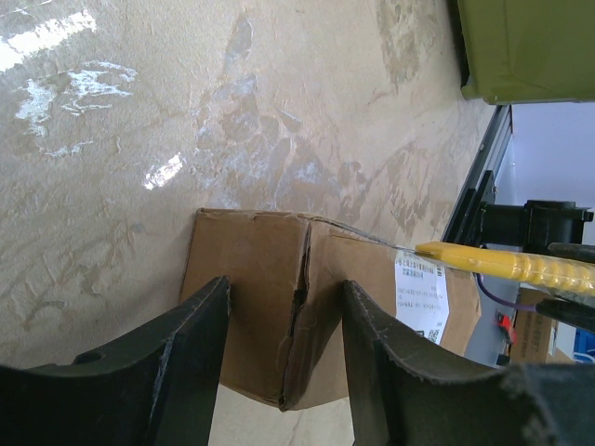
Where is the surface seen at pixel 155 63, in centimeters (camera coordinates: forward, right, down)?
(15.1, -6.2, -6.8)

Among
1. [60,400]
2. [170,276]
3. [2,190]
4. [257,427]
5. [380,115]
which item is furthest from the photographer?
[380,115]

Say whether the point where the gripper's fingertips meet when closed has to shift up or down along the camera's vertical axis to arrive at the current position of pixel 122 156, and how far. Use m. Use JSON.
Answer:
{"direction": "up", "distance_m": 0.052}

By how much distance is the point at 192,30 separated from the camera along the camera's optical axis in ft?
0.536

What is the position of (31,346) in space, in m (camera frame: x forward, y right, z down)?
(0.126, -0.096, 0.042)

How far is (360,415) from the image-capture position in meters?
0.095

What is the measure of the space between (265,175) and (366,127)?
0.123m

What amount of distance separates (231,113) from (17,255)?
11.0cm

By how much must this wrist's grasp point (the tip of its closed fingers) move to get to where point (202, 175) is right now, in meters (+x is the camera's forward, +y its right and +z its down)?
(0.027, -0.041, -0.049)

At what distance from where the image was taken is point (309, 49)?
0.748 ft

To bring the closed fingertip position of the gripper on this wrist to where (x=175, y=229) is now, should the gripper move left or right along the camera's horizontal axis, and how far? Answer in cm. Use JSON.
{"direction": "left", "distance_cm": 5.1}

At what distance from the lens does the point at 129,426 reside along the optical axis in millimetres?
61

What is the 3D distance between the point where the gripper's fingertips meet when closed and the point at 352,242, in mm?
34

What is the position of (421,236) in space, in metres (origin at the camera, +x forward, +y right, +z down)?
(0.416, 0.136, 0.012)

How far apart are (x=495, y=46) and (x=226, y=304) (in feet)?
1.434

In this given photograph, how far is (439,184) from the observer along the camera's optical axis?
44.8 cm

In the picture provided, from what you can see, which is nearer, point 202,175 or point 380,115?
point 202,175

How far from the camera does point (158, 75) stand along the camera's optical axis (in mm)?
153

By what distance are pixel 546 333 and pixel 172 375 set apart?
4.344 ft

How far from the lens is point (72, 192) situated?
13.2cm

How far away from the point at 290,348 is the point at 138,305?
0.240 ft

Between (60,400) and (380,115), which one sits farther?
(380,115)

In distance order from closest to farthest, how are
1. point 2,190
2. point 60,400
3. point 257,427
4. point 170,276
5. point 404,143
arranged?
point 60,400, point 2,190, point 170,276, point 257,427, point 404,143

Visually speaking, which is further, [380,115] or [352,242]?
[380,115]

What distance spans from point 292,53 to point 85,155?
13.5cm

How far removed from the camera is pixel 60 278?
132mm

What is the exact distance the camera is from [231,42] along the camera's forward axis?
0.180 m
